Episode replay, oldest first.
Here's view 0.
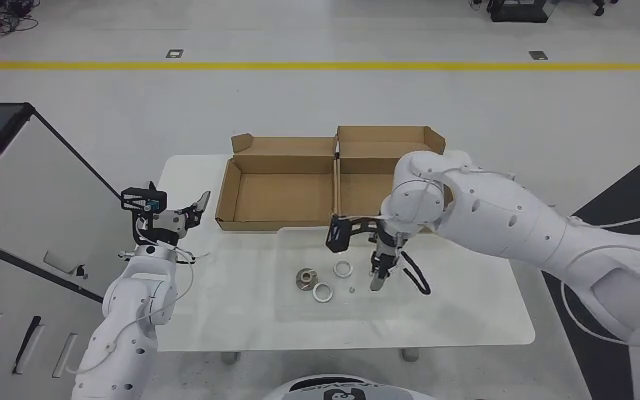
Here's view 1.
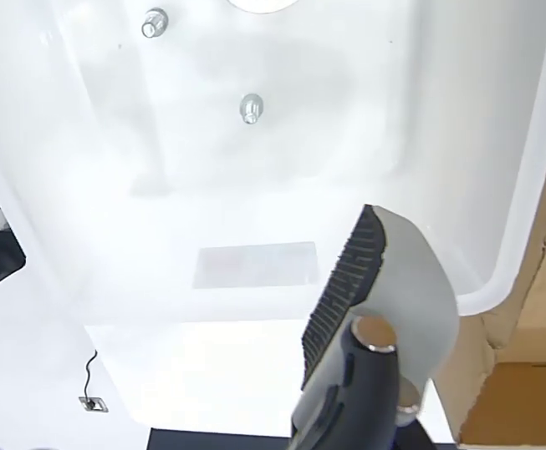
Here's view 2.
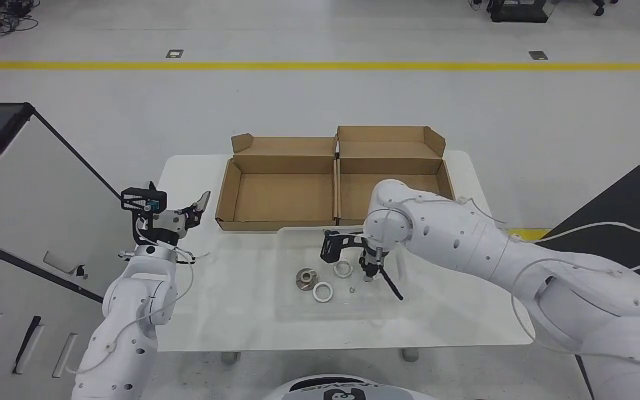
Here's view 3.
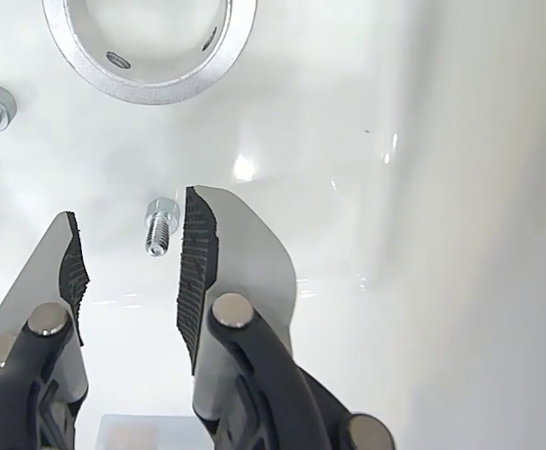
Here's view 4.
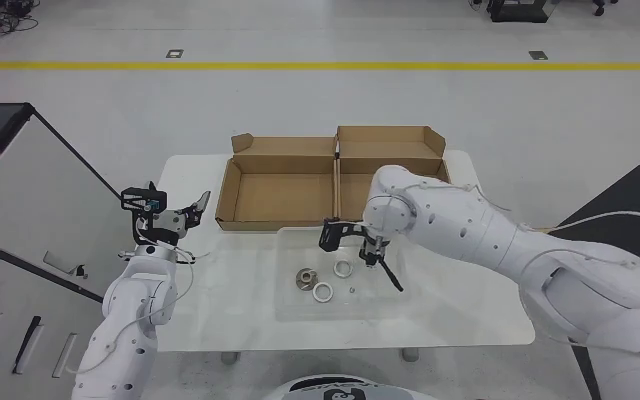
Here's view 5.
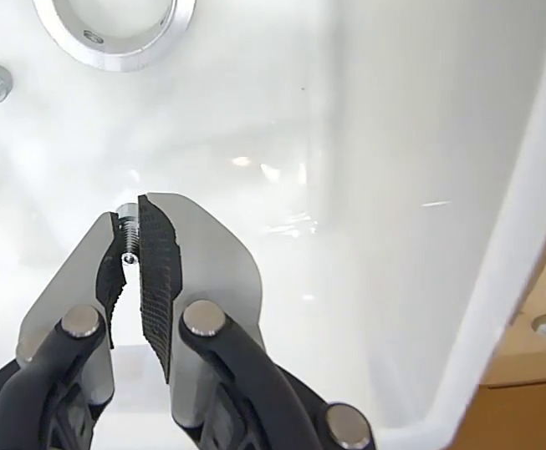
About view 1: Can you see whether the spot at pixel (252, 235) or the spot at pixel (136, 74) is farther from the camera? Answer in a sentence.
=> The spot at pixel (252, 235), it's more distant.
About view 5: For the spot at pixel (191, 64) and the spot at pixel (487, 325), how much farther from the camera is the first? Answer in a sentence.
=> I'd say 4.0 centimeters.
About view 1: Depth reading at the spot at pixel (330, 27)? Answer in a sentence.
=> It's roughly 20.1 centimeters from the lens.
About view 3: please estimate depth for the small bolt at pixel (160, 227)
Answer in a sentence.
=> Its depth is about 13.8 centimeters.
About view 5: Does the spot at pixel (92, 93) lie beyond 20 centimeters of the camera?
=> no
